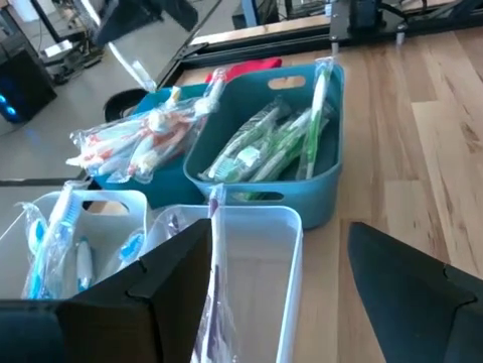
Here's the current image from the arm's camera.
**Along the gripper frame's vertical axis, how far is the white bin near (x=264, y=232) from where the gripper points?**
Down by 8.2 cm.

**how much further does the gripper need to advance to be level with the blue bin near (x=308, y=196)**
15.6 cm.

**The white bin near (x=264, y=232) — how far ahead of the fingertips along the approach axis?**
16.0 cm.

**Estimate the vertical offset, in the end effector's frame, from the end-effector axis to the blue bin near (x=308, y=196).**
Down by 4.7 cm.

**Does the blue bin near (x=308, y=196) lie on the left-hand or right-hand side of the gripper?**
Right.

